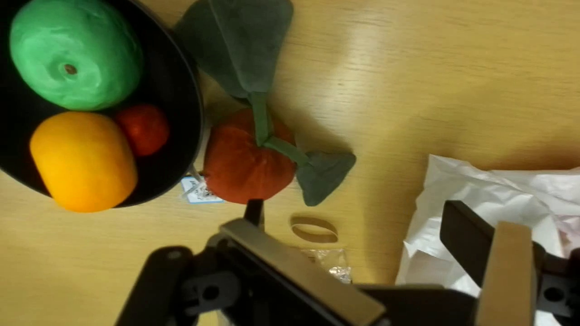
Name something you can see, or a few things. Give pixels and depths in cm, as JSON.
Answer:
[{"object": "bowl", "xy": [183, 118], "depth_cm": 28.1}]

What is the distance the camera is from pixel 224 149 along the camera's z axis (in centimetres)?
25.4

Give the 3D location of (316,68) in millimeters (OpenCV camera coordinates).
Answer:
(22, -83, 285)

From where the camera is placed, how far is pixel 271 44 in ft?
0.810

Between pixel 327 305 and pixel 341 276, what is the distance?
341 millimetres

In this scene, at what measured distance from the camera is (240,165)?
9.96 inches

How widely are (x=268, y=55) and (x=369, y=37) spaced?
88 mm

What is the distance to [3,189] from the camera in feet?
1.091

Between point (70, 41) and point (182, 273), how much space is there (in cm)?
18.6

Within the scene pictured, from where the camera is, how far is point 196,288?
0.107 metres

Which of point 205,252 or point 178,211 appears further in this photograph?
point 178,211

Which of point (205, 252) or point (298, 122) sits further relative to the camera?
point (298, 122)

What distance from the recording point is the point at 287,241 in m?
0.376

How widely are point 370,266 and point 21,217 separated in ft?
1.269

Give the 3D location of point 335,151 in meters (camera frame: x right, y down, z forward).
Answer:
(0.043, -0.013, 0.324)

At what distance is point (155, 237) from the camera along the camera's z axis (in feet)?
1.205

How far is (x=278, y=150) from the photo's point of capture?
25.5 cm
